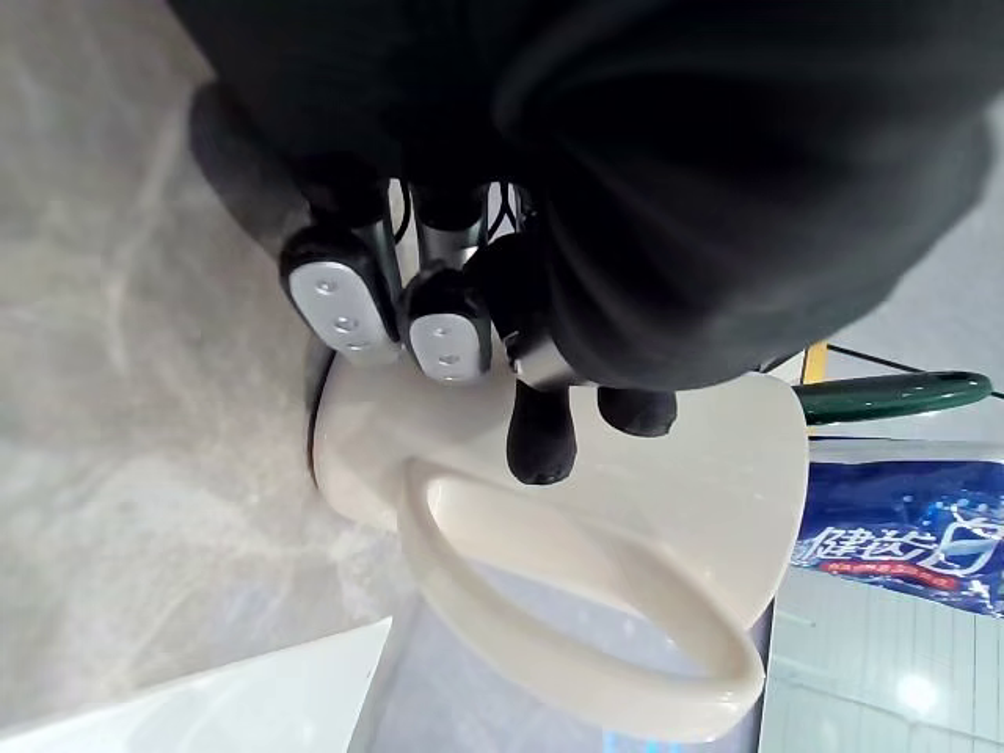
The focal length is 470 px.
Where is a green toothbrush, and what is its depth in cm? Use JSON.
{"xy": [894, 394], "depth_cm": 19.2}
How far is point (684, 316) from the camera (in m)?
0.062
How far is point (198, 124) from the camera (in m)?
0.104
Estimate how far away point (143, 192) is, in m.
0.098
